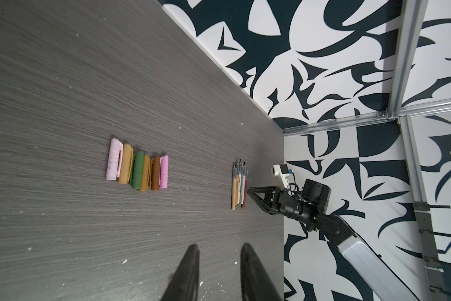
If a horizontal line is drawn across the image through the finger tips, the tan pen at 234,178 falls above it.
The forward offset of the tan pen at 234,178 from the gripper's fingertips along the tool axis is 37.0 centimetres.
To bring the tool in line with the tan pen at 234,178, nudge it right.
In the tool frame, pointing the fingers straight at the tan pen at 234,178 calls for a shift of 5.2 centimetres to the right and 20.5 centimetres down.
